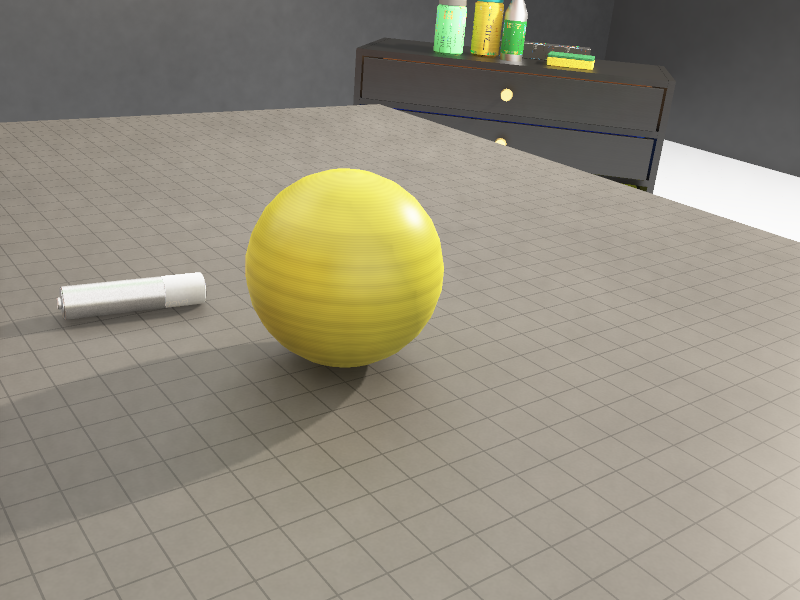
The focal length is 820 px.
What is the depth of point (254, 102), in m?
3.444
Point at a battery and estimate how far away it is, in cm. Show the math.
Position in the image: (131, 295)
Edge pixels: (57, 303), (205, 287)
Size in the image = √((205 − 57)² + (303 − 287)²) = 149 px
Physical size ≈ 4.5 cm
Depth = focal length × physical size ÷ size in the image = 820 × 4.5 ÷ 149 = 24.8 cm
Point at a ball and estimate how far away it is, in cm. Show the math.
Position in the image: (344, 268)
Edge pixels: (246, 268), (443, 268)
Size in the image = 443 − 246 = 197 px
Physical size ≈ 5.4 cm
Depth = focal length × physical size ÷ size in the image = 820 × 5.4 ÷ 197 = 22.5 cm
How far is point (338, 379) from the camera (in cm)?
23.5
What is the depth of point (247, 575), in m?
0.161
